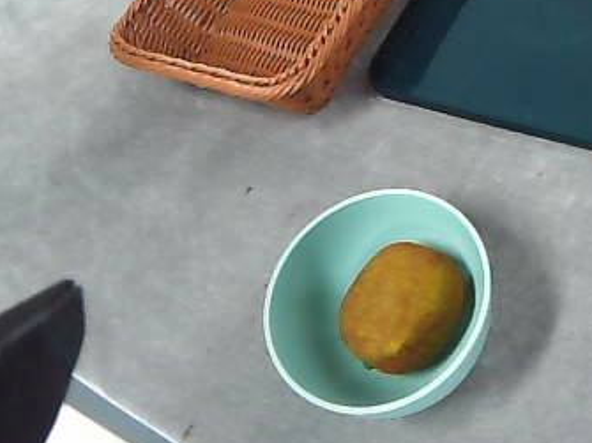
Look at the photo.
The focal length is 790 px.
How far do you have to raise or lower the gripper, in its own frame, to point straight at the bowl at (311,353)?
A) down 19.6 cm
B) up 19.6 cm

A)

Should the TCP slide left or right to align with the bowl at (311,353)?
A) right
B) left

B)

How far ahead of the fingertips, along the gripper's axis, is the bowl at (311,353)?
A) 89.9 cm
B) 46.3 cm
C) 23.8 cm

C)

